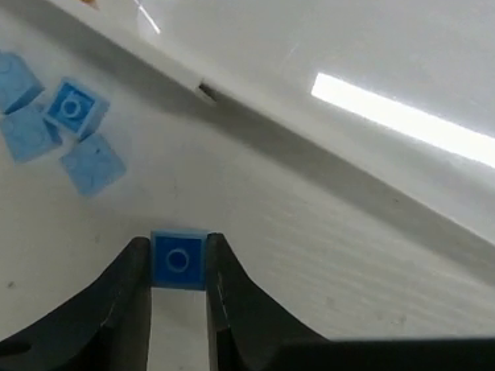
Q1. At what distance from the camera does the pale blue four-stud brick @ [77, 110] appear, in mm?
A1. 176 mm

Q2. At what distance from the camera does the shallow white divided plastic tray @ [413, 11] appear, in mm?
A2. 165 mm

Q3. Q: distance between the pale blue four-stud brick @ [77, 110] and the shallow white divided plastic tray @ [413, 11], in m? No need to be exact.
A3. 0.11 m

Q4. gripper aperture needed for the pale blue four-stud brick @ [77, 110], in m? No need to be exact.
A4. 0.02 m

